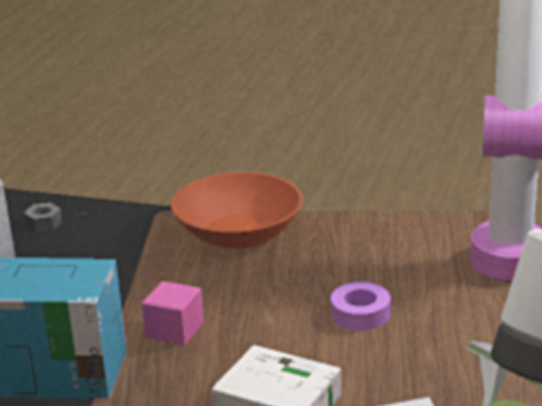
Prompt: From this vantage point, how far off is the spot at pixel (65, 293)?
[1] 461 cm
[2] 217 cm
[3] 102 cm
[4] 978 cm
Response: [3] 102 cm

Prompt: Distance of the bowl at (237, 208) from the lens?
[1] 64 cm
[2] 134 cm
[3] 44 cm
[4] 92 cm
Response: [2] 134 cm

Prompt: In this image, which is closer: the spot at pixel (522, 383) or the spot at pixel (22, 231)?
[1] the spot at pixel (22, 231)
[2] the spot at pixel (522, 383)
Response: [2] the spot at pixel (522, 383)

Prompt: How far off is the bowl at (237, 208) from the spot at pixel (65, 293)?
[1] 35 cm
[2] 342 cm
[3] 160 cm
[4] 75 cm
Response: [1] 35 cm

